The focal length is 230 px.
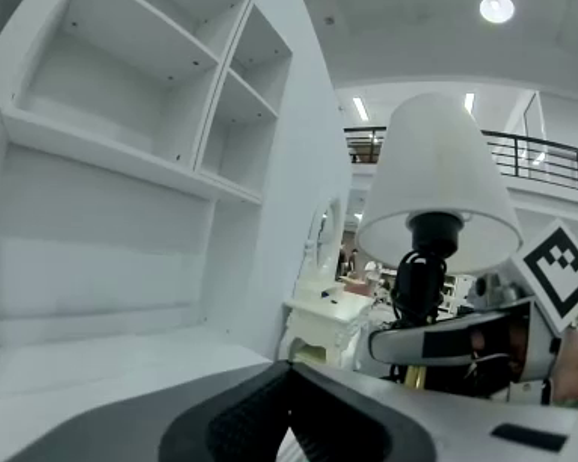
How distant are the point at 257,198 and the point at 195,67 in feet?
1.43

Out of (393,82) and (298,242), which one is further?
(393,82)

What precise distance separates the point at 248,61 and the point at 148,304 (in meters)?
1.05

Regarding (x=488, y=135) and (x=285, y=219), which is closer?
(x=285, y=219)

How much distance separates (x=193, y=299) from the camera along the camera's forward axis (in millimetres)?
845

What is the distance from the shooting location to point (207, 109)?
1.736ft

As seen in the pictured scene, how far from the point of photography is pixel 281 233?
135.0cm

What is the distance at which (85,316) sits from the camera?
19.49 inches

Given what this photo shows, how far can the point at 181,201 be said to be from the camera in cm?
76.5

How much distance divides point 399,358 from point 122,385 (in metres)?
0.58

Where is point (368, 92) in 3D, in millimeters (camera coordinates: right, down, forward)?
(1936, -3398, 5010)

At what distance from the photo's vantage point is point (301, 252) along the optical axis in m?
1.62

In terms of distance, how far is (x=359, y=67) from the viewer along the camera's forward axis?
4424 millimetres

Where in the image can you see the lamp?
[438, 175]

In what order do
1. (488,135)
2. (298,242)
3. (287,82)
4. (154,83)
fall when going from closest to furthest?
1. (154,83)
2. (287,82)
3. (298,242)
4. (488,135)

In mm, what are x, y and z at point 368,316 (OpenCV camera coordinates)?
(762, 801, 2000)

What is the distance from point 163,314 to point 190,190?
449 millimetres

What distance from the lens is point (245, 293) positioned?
764 millimetres
